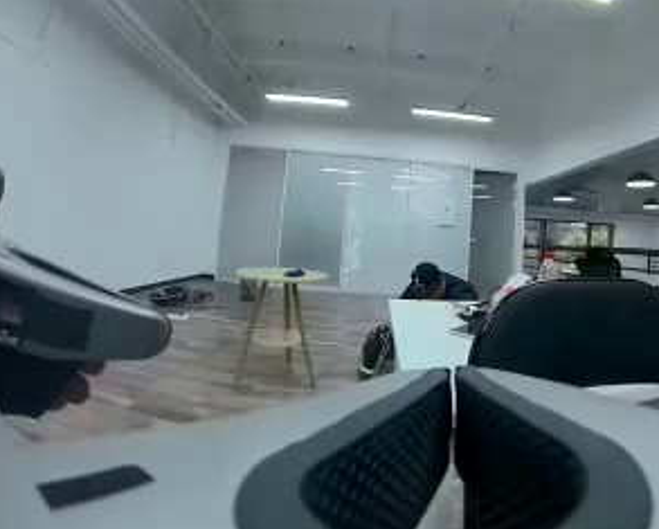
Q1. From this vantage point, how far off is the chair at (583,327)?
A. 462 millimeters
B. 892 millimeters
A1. A.

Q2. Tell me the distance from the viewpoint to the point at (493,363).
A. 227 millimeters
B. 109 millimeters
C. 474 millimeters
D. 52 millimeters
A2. C.

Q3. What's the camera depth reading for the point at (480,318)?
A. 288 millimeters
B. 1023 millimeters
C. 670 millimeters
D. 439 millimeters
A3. B.

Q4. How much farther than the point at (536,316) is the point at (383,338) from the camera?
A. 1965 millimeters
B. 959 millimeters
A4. A.

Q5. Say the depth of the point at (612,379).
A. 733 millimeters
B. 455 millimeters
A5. B.

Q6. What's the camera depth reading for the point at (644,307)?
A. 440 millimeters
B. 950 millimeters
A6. A.

